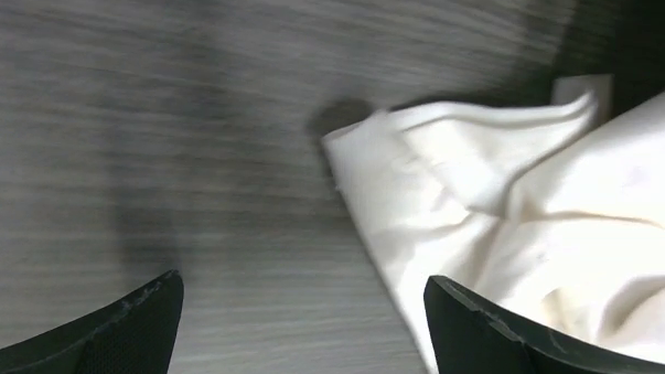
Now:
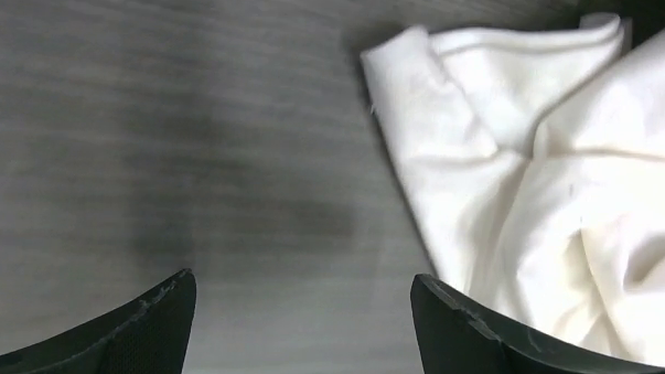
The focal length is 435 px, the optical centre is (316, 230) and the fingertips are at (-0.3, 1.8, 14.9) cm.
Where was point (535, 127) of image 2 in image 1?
[509, 188]
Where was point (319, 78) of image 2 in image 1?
[281, 161]
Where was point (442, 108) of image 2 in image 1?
[409, 185]
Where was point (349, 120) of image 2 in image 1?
[313, 198]
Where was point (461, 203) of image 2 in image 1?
[432, 268]
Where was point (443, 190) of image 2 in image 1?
[413, 258]
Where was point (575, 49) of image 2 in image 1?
[545, 122]
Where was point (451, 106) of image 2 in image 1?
[418, 182]
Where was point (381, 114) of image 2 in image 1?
[346, 192]
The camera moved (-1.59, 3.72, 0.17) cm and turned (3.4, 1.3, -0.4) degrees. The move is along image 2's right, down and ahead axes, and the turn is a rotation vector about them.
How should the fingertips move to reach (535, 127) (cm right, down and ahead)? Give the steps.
Match in image 1: (509, 188)
Lens distortion: small
With the camera's turn undone = (509, 188) rotated by (-3.4, -1.3, 0.4) degrees = (497, 216)
Shift in y = 216 - 127 = 89 px
Pixels from centre = 216 - 230 = -14 px
Depth = (focal length * move down - pixels from centre * move ahead) / shift = (435 * 3.72 - (-14) * 0.17) / 89 = (1618.2 - (-2.38)) / 89 = 1620.58 / 89 = 18.2 cm
Right of the camera: about 9.3 cm
Down from the camera: about -4.4 cm
Offset = (right, down, depth) - fingertips = (9.3, -4.4, 18.2) - (-0.3, 1.8, 14.9) = (9.6, -6.2, 3.3) cm
Between the fingers? no
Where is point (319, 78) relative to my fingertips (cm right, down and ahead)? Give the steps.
Match in image 1: (281, 161)
Lens distortion: small
With the camera's turn undone = (281, 161) rotated by (-3.4, -1.3, 0.4) degrees = (272, 187)
Shift in y = 187 - 78 = 109 px
Pixels from centre = 187 - 230 = -43 px
Depth = (focal length * move down - pixels from centre * move ahead) / shift = (435 * 3.72 - (-43) * 0.17) / 109 = (1618.2 - (-7.31)) / 109 = 1625.51 / 109 = 14.9 cm
Right of the camera = (x - centre x) * depth / focal length = (319 - 316) * 14.9 / 435 = 0.1 cm
Down from the camera = (y - centre y) * depth / focal length = (78 - 230) * 14.9 / 435 = -5.2 cm
Offset = (right, down, depth) - fingertips = (0.1, -5.2, 14.9) - (-0.3, 1.8, 14.9) = (0.4, -7.0, 0.0) cm
Between the fingers? no
